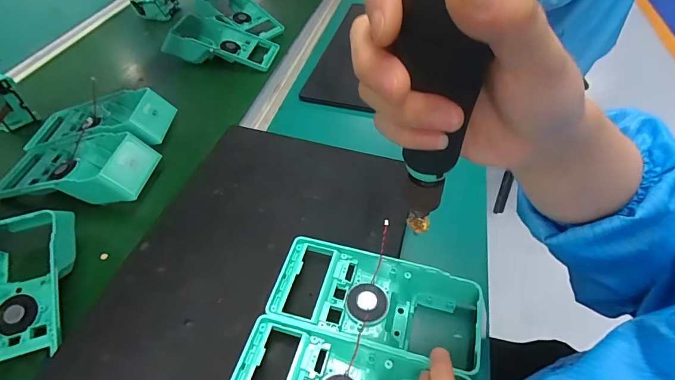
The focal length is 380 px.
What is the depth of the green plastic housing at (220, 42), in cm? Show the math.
Endpoints: (170, 30), (268, 68)
True span ≈ 18.5 cm
Span in the image = sqrt((268 - 170)^2 + (68 - 30)^2) = 105 px
Distance = focal length * true span / span in the image = 380 * 18.5 / 105 = 67.0 cm
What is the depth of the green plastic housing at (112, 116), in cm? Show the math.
Endpoints: (23, 148), (177, 110)
True span ≈ 21.3 cm
Span in the image = sqrt((177 - 23)^2 + (148 - 110)^2) = 159 px
Distance = focal length * true span / span in the image = 380 * 21.3 / 159 = 50.9 cm
